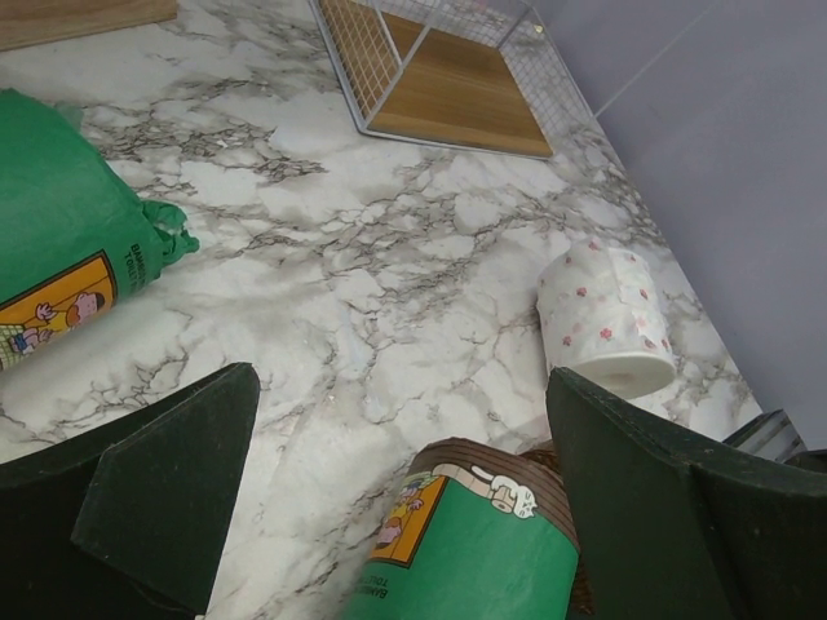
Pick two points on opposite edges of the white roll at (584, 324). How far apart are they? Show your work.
Actual size ≈ 10.4 cm
Edges: (543, 333), (659, 308)
Apparent size = sqrt((659 - 543)^2 + (333 - 308)^2) = 119 px
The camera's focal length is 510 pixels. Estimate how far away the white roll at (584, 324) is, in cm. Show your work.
Distance = focal length * actual size / apparent size = 510 * 10.4 / 119 = 44.6 cm
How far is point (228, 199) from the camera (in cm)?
38.7
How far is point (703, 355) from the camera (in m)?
0.681
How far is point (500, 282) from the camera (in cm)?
51.8
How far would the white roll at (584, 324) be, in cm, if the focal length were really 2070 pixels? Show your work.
Distance = focal length * actual size / apparent size = 2070 * 10.4 / 119 = 180.9 cm
